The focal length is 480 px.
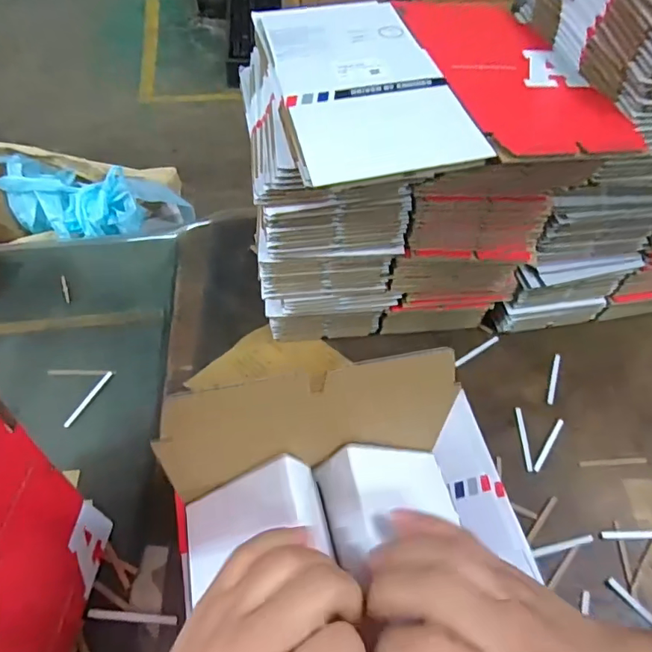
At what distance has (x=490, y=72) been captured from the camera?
0.524 m

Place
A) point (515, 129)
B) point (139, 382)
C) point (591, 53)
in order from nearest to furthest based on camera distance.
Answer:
point (515, 129)
point (591, 53)
point (139, 382)

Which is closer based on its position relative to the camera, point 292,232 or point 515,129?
point 515,129

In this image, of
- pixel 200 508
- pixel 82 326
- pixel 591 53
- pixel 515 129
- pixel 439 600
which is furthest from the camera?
pixel 82 326

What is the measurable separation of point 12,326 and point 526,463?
0.803 metres

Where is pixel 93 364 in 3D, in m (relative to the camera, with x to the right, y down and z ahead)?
(-0.348, 0.058, 0.716)

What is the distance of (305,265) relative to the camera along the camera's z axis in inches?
23.71

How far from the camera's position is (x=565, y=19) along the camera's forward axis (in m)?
0.601

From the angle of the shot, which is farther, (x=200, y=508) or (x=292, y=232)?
(x=292, y=232)

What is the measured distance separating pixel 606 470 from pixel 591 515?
6.6 centimetres

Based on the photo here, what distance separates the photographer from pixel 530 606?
22.2 centimetres

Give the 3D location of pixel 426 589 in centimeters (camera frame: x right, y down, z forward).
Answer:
(4.6, 12.1, 21.5)

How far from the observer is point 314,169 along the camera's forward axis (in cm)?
42.1

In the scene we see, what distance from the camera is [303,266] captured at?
604 millimetres

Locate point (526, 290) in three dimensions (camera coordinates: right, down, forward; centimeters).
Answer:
(30.2, -5.2, 71.3)

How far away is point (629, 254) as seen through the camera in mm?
701

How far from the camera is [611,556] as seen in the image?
1.837 ft

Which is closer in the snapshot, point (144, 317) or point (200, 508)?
point (200, 508)

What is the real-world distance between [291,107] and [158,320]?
0.434 meters

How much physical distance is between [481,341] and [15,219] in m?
0.959

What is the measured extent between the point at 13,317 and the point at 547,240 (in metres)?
0.822

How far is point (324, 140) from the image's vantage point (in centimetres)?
45.2

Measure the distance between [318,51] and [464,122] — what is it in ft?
0.635
